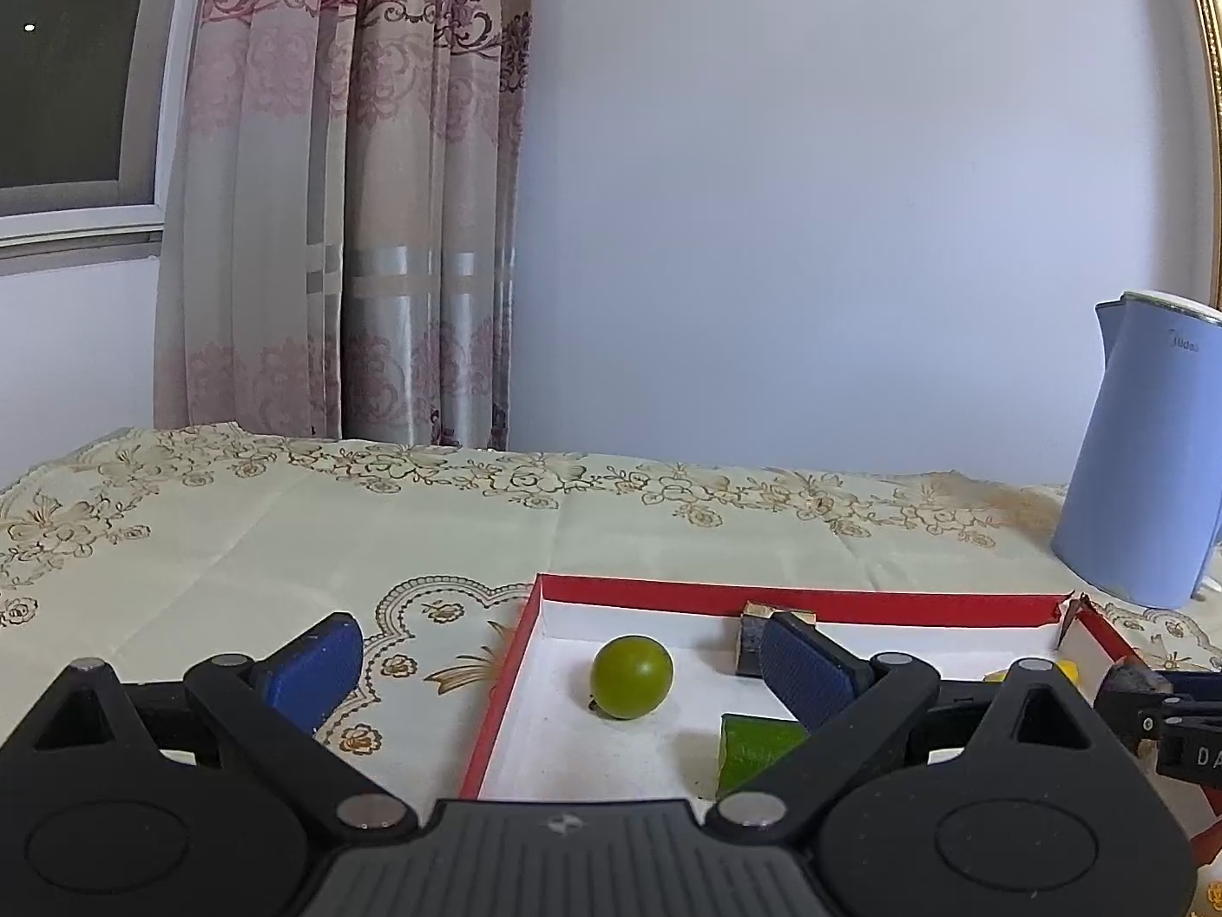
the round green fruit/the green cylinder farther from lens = the round green fruit
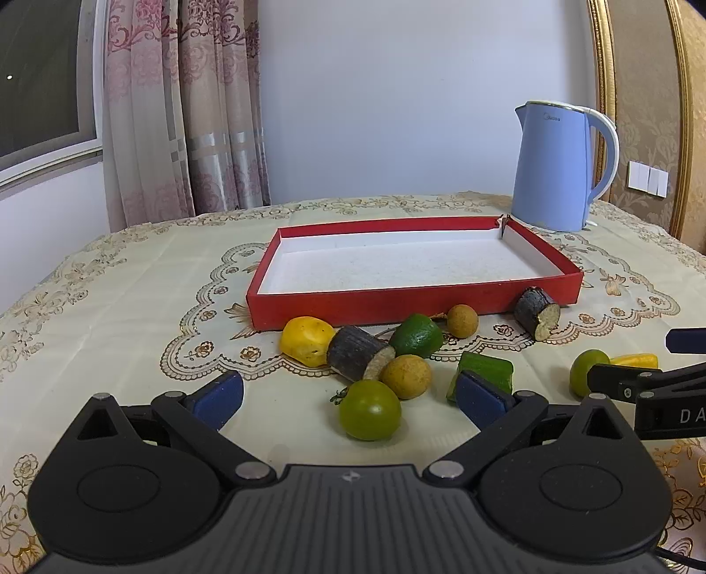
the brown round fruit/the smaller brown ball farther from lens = the smaller brown ball
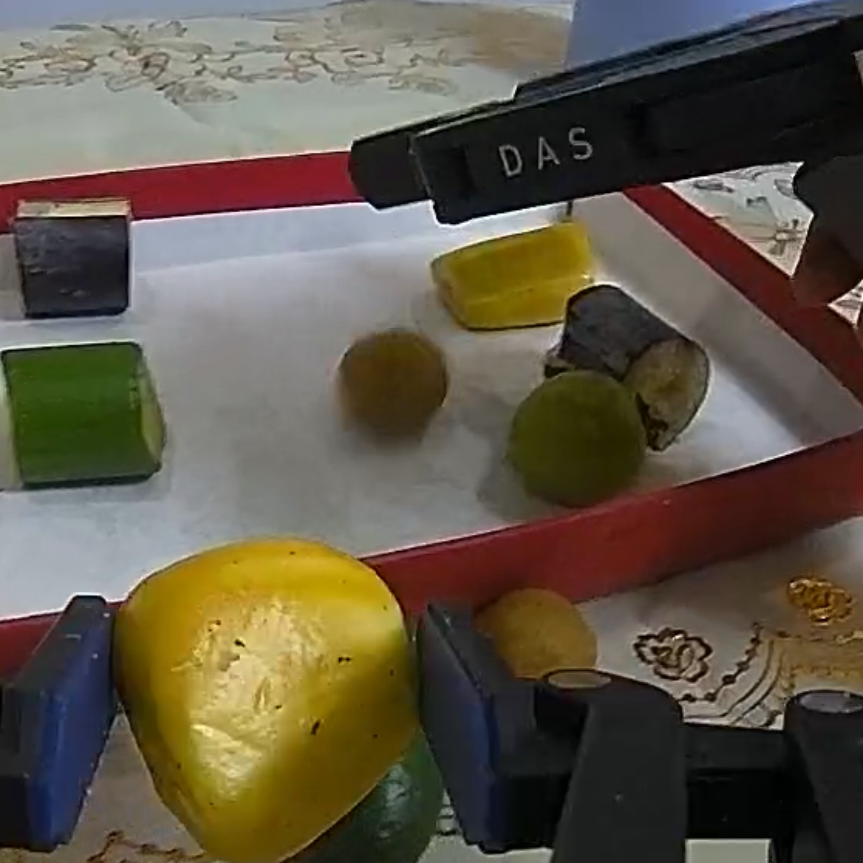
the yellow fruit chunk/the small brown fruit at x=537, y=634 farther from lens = the small brown fruit
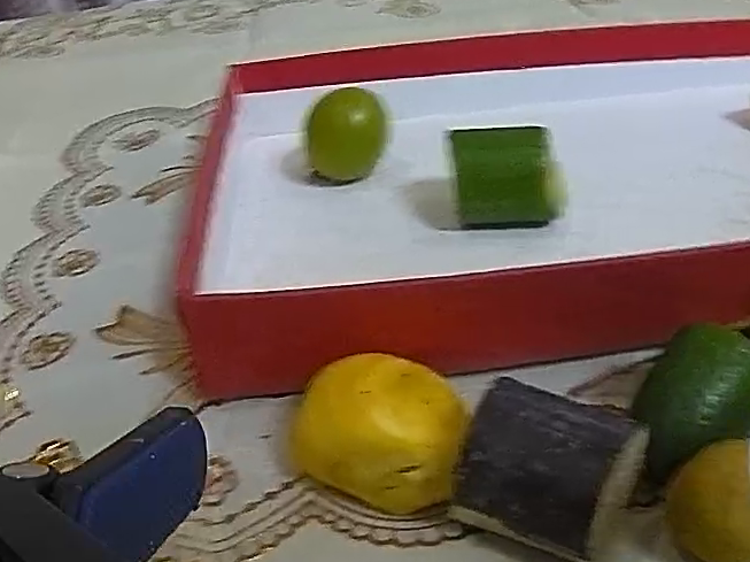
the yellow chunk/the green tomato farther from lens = the green tomato
